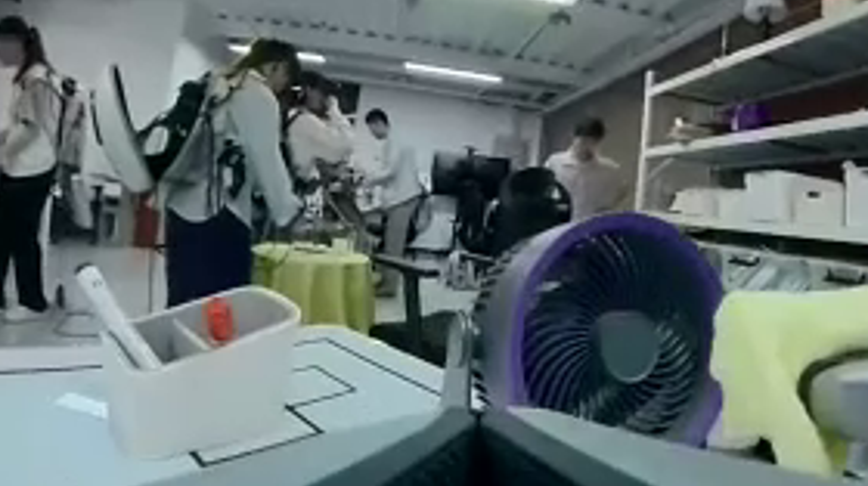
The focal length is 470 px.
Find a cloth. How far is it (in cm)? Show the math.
Pixel: (327, 283)
Edge pixels: (254, 275), (373, 295)
Apparent size = sqrt((373 - 254)^2 + (295 - 275)^2) = 121 px
Actual size: about 47.1 cm
Distance from the camera = focal length * actual size / apparent size = 470 * 47.1 / 121 = 183.0 cm
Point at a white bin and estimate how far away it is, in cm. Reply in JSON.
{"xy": [209, 397], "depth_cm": 26.1}
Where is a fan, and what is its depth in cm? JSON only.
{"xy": [602, 311], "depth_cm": 25.2}
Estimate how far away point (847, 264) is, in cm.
150.1
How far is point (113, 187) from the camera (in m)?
4.207
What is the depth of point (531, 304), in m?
0.240
